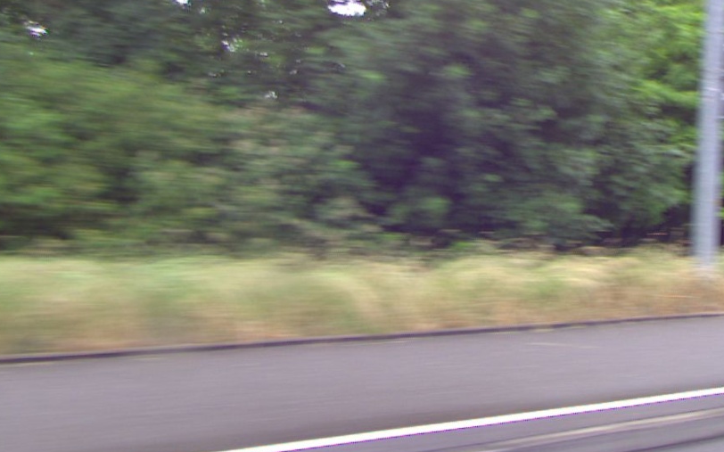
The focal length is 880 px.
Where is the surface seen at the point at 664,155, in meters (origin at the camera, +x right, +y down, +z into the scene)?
(4.78, -1.07, 13.53)

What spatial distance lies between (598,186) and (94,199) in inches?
323

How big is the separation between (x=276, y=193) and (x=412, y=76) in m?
2.35

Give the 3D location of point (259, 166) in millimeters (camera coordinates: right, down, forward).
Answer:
(-1272, -721, 11178)

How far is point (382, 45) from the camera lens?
11139mm

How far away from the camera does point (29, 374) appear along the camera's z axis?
6407mm

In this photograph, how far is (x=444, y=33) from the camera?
10.9 meters

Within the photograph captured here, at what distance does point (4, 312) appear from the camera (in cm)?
703

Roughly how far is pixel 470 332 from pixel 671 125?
8.79 meters

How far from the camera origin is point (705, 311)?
10792 millimetres

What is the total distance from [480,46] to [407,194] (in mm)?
2149

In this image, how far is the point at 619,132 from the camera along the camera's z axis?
14593 millimetres

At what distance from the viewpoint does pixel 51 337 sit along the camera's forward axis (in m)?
7.03

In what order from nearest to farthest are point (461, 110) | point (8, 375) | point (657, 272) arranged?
point (8, 375) → point (657, 272) → point (461, 110)

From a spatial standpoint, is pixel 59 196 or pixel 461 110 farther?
pixel 461 110

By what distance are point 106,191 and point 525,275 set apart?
16.9 ft

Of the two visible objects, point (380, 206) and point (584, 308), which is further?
point (380, 206)

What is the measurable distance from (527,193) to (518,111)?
1120mm

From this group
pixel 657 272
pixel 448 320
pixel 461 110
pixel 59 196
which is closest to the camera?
pixel 448 320

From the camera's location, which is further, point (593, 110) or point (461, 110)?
point (593, 110)

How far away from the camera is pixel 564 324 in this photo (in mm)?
9388

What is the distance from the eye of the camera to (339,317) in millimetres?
8432

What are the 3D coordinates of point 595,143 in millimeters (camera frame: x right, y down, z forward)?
(3793, -1300, 14031)
